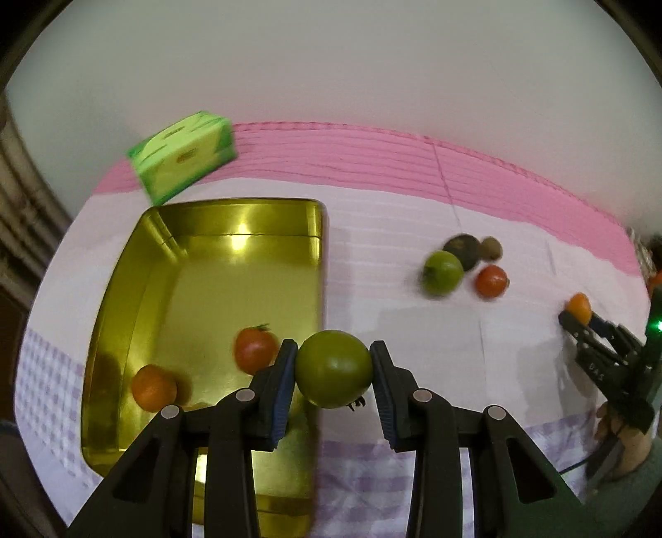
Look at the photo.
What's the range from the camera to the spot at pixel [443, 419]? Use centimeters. 6.2
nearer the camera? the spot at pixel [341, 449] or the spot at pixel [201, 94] spot at pixel [341, 449]
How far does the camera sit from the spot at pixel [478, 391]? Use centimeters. 16.8
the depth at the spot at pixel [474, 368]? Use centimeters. 17.7
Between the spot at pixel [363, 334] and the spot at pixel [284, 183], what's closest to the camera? spot at pixel [363, 334]
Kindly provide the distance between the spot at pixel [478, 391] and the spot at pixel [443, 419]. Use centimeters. 14.5
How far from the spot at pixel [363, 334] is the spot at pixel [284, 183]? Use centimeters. 18.9
